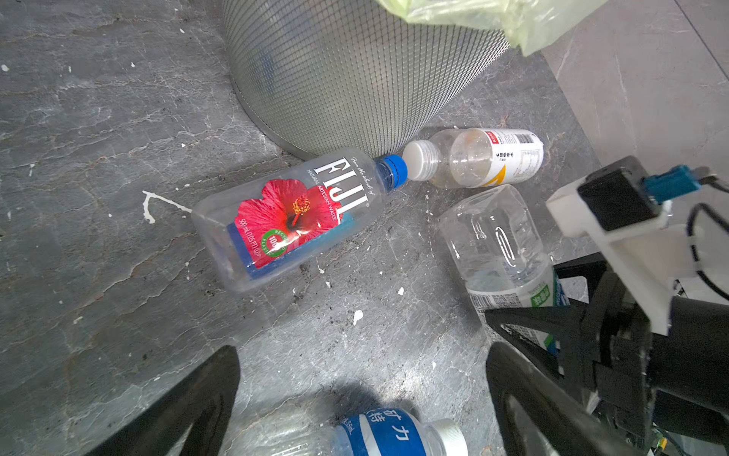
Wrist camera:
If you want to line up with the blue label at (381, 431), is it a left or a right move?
right
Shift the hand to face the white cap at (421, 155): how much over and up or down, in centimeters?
right: 5.9 and up: 2.4
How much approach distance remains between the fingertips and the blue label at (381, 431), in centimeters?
2.8
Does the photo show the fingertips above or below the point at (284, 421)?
above
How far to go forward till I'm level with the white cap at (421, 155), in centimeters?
19.8
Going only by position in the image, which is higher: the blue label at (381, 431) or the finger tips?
the finger tips
